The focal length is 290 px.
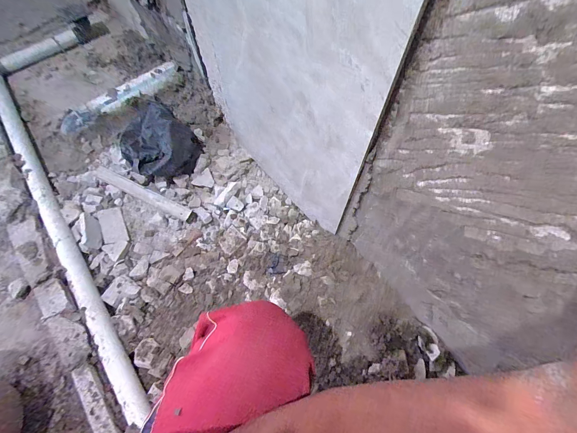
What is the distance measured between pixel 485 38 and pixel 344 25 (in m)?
0.152

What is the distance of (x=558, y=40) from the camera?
212 mm

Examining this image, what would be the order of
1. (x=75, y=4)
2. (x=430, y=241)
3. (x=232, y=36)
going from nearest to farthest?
(x=430, y=241), (x=232, y=36), (x=75, y=4)

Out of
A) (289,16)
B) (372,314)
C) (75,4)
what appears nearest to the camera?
(289,16)

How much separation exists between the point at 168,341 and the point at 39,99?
1.031 meters

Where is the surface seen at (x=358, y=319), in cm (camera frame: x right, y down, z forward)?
(15.2, 22.5, 63.2)

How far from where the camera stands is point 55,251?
2.510 feet

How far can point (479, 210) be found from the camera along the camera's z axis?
353 millimetres

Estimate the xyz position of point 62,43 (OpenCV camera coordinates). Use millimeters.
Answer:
(-983, -753, 1261)

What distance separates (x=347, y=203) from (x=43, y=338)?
31.52 inches

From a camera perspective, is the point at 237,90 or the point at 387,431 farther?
the point at 237,90

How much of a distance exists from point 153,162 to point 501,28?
84.2 cm

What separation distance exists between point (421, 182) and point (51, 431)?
895 millimetres

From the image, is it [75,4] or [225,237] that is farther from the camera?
[75,4]

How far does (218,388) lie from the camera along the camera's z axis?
0.948 feet

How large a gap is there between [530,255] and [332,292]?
0.389 metres

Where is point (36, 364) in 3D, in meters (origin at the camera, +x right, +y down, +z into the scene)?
(-0.605, 0.354, 0.693)

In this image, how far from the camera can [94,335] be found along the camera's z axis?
65.9 cm

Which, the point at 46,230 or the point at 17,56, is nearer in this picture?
the point at 46,230

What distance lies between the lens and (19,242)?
0.778 metres

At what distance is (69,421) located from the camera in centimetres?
63.4

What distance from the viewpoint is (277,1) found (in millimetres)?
399

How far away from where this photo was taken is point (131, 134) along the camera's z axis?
883 millimetres
